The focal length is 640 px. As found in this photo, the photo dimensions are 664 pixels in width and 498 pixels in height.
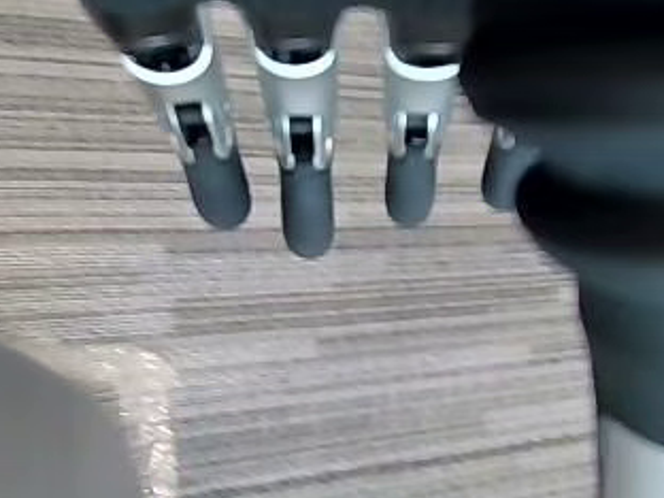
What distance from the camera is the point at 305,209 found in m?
0.153

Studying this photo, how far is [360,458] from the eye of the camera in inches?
24.27

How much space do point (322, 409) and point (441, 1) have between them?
0.579 meters

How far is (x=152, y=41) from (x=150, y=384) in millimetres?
510

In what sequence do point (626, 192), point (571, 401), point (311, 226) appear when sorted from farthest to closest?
point (571, 401) → point (311, 226) → point (626, 192)

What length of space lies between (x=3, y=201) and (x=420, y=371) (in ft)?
1.357

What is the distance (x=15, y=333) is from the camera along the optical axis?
1.817 ft

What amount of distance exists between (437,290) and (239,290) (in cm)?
21.5

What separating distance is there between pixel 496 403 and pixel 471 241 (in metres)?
0.183

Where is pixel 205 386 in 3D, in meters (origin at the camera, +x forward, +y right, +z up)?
(0.589, -0.116, -0.126)

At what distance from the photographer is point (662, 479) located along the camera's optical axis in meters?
0.082

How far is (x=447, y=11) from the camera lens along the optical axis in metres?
0.069

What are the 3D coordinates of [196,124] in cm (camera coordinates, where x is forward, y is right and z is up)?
(13.9, -2.7, 2.4)

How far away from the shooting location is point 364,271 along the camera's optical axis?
0.673 meters

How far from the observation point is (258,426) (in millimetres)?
594

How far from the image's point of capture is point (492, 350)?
69.8 cm

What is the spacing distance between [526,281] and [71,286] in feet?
1.571

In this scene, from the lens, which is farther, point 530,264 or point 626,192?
point 530,264

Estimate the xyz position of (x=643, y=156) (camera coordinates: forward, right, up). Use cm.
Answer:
(6.3, 3.0, 0.9)

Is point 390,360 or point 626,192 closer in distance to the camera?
point 626,192

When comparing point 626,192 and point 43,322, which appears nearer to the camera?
point 626,192

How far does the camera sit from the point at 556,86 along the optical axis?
2.50 inches

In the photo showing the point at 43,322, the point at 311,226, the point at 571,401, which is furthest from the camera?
the point at 571,401
